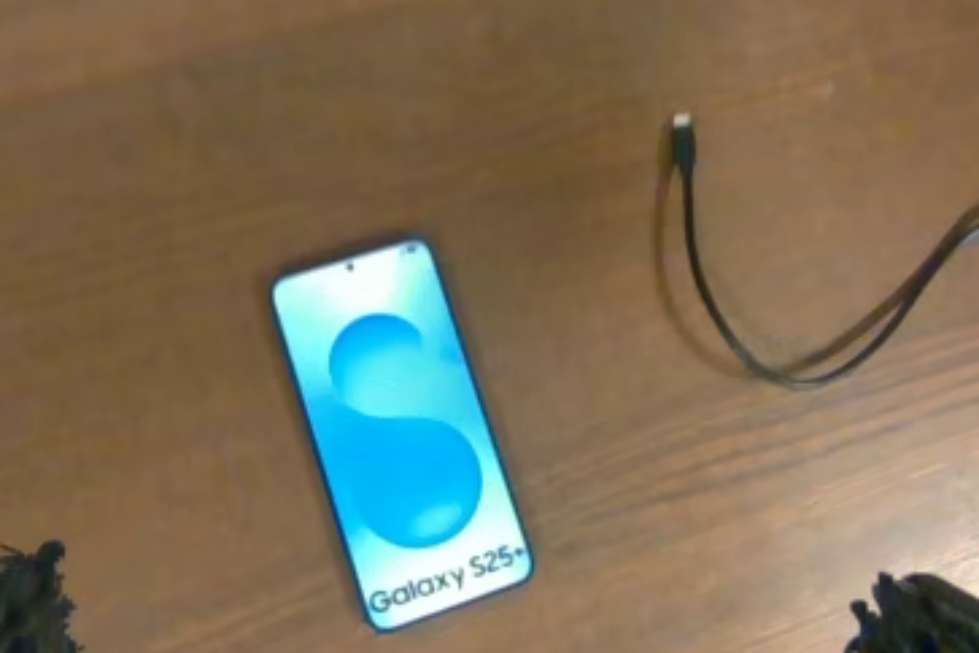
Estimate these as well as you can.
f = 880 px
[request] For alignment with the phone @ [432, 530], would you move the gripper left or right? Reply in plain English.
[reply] Left, that's it.
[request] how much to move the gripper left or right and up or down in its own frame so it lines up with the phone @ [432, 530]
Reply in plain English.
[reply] Shift 2.2 centimetres to the left and 18.0 centimetres down.
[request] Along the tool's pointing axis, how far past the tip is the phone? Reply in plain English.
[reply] About 22.4 centimetres.
